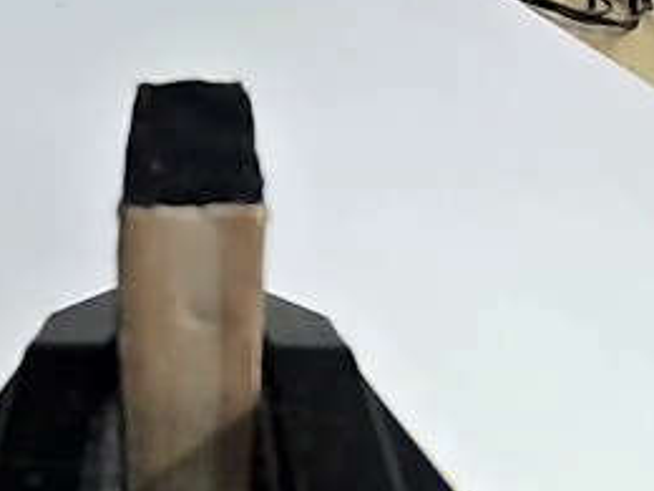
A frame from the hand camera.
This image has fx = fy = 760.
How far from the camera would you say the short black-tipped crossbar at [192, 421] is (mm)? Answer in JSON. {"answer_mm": 68}
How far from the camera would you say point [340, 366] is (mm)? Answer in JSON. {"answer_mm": 73}
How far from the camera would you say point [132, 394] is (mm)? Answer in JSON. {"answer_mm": 67}
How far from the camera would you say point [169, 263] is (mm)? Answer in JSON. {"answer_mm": 62}
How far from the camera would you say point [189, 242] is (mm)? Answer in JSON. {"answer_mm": 62}
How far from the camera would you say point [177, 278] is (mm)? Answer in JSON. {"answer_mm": 62}
